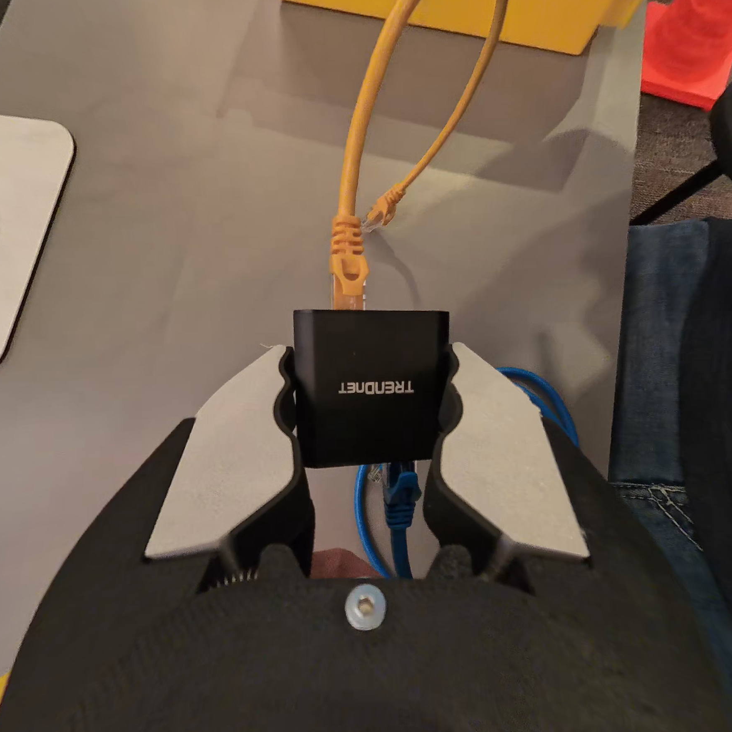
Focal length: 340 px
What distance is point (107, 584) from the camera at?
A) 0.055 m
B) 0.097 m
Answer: A
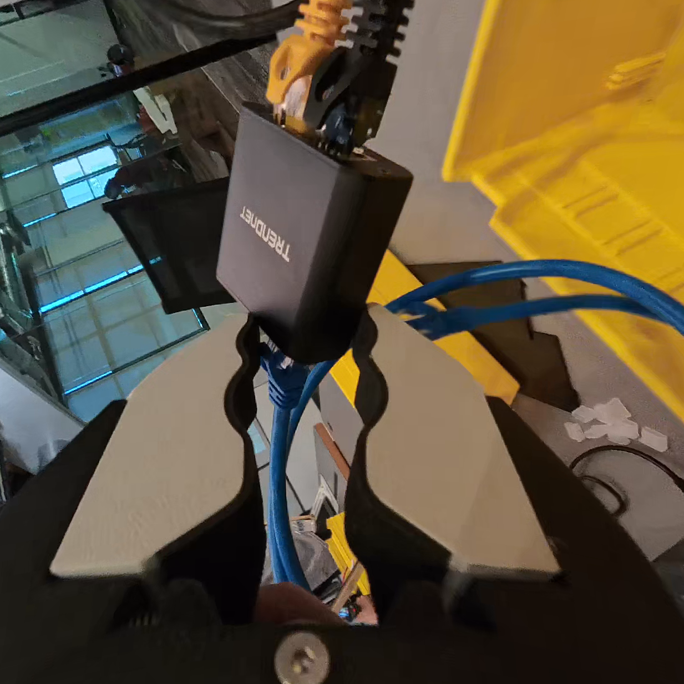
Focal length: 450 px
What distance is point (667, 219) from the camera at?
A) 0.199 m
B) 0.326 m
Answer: A
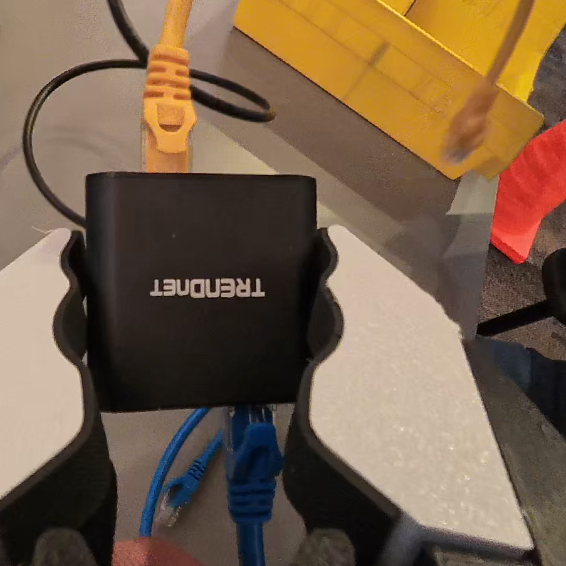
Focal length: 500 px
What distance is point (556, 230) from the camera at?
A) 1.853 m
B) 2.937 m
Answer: A
